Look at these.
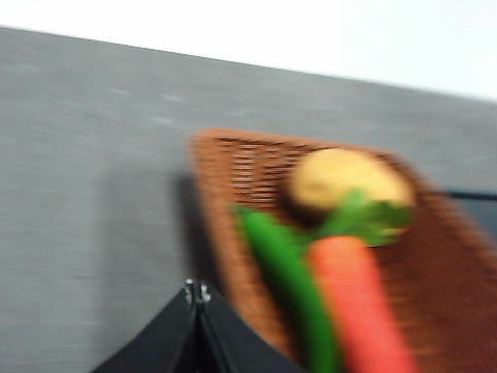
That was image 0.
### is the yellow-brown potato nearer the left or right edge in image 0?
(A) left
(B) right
B

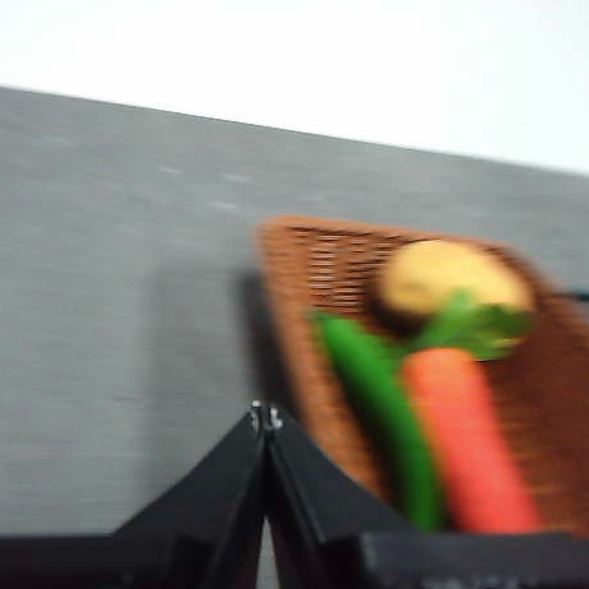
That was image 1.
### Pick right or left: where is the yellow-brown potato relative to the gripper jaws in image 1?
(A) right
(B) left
A

